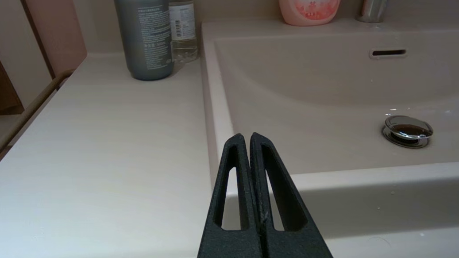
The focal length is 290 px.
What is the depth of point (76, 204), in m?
0.27
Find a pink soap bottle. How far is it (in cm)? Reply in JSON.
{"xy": [308, 9], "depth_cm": 48.6}
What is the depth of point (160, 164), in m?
0.30
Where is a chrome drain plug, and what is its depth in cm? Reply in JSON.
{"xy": [407, 131], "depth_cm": 43.6}
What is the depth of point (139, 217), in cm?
25.3
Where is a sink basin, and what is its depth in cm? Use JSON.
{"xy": [306, 85], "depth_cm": 49.3}
